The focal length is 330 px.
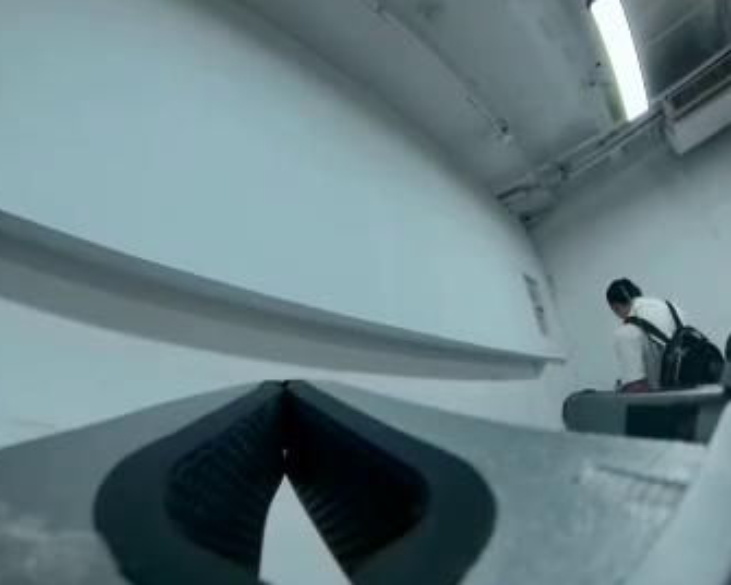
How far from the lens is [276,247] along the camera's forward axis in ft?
3.092

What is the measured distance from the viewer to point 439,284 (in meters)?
1.648

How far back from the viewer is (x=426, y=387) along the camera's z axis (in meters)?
1.595

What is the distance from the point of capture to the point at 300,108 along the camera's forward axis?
1.277m

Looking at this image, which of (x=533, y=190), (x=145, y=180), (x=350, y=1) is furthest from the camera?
(x=533, y=190)

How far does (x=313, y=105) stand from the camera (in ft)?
4.481

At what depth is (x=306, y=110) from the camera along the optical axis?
1309 mm

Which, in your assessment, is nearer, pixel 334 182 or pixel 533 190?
pixel 334 182

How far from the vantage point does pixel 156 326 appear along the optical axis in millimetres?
756

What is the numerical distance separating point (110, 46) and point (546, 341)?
3.433 meters

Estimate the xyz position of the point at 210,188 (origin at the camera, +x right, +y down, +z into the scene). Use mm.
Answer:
(-429, -283, 815)

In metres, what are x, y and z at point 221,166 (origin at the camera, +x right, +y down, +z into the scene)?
(-0.424, -0.370, 0.865)

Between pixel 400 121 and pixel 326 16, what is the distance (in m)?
0.879

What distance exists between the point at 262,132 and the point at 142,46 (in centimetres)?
54.1

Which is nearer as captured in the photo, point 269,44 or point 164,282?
point 164,282

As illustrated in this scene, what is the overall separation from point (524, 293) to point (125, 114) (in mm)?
2925

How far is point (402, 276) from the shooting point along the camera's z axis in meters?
1.420
